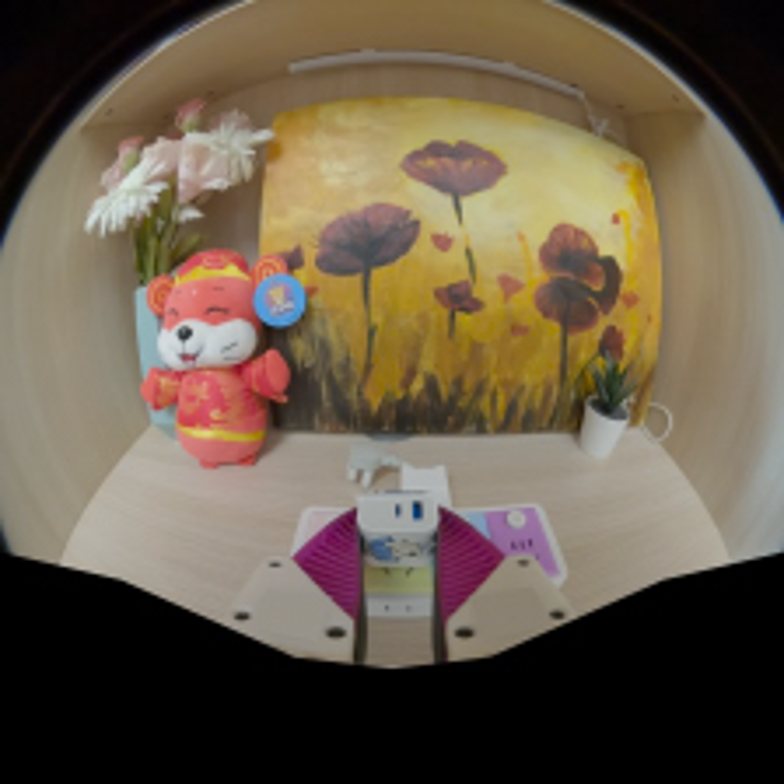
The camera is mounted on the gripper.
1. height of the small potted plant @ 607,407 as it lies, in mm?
119
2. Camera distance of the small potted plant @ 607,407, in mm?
283
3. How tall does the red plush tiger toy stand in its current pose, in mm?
209
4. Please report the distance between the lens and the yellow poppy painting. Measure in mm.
279
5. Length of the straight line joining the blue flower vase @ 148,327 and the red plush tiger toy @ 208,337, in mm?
113
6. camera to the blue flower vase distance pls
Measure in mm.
253
